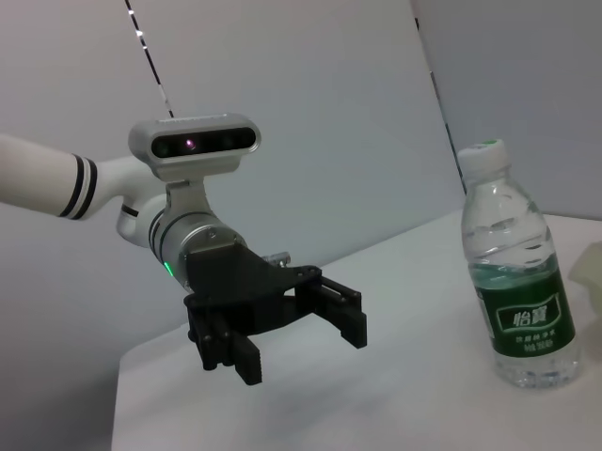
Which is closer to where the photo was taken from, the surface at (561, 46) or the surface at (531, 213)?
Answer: The surface at (531, 213)
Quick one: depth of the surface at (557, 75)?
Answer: Around 658 mm
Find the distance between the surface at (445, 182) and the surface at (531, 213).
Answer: Around 557 mm
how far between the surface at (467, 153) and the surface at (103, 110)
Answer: Around 567 mm
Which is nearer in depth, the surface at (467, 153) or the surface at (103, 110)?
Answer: The surface at (467, 153)
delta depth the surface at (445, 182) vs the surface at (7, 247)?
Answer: Around 156 mm
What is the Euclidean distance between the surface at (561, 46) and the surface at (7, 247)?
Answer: Around 734 mm
